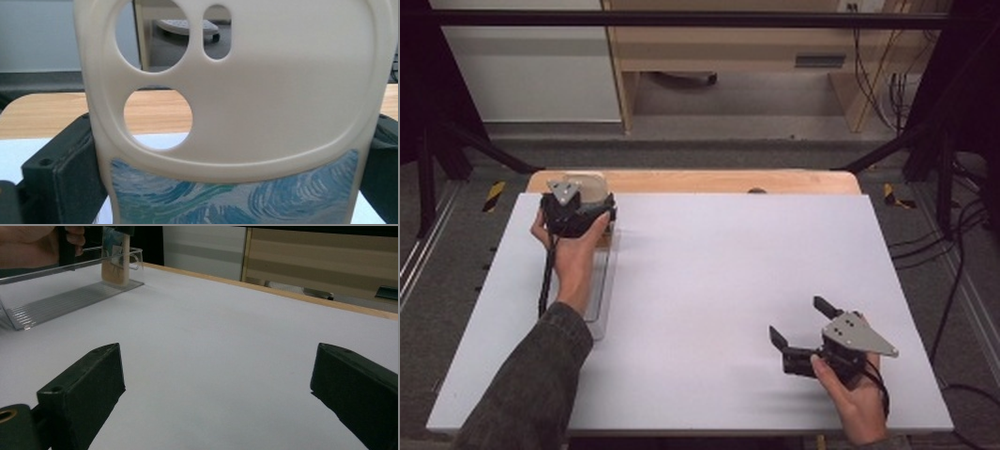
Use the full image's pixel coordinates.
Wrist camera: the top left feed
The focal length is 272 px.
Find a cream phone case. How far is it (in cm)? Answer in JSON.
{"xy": [237, 99], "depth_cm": 6.9}
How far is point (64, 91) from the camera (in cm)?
132.3
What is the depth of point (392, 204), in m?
0.077
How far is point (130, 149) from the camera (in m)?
0.074
